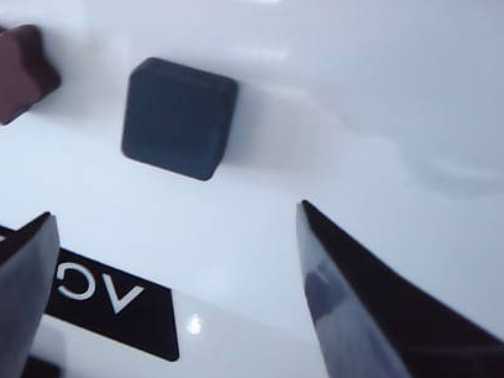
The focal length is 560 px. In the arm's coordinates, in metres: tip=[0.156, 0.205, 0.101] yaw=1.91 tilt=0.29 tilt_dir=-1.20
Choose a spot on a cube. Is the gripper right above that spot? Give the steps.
Cube: pixel (177, 117)
Going straight down, the gripper lands at: (219, 151)
Gap right in the picture ≈ -0.014 m
Gap up in the picture ≈ 0.008 m
Picture right, in the arm's axes = (cos(yaw), sin(yaw)) = (cos(1.91), sin(1.91)) = (-0.333, 0.943)
Picture up, in the arm's axes = (-sin(yaw), cos(yaw)) = (-0.943, -0.333)
Move = gap right · picture right + gap up · picture up = -0.014 · (-0.333, 0.943) + 0.008 · (-0.943, -0.333) = (-0.003, -0.016) m
Goal = tip + move = (0.156, 0.205) + (-0.003, -0.016) = (0.153, 0.189) m
Distance to move = √((-0.003)² + (-0.016)²) = 0.016 m
Lined up (within 0.02 m)? 0.016 < 0.02, so yes
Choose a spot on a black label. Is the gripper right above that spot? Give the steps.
Black label: pixel (127, 318)
Going straight down, the gripper lands at: (219, 151)
Gap right in the picture ≈ -0.052 m
Gap up in the picture ≈ -0.138 m
Picture right, in the arm's axes = (cos(yaw), sin(yaw)) = (cos(1.91), sin(1.91)) = (-0.333, 0.943)
Picture up, in the arm's axes = (-sin(yaw), cos(yaw)) = (-0.943, -0.333)
Move = gap right · picture right + gap up · picture up = -0.052 · (-0.333, 0.943) + (-0.138) · (-0.943, -0.333) = (0.147, -0.003) m
Goal = tip + move = (0.156, 0.205) + (0.147, -0.003) = (0.303, 0.202) m
Distance to move = √(0.147² + (-0.003)²) = 0.147 m
Lined up (within 0.02 m)? 0.147 ≥ 0.02, so no
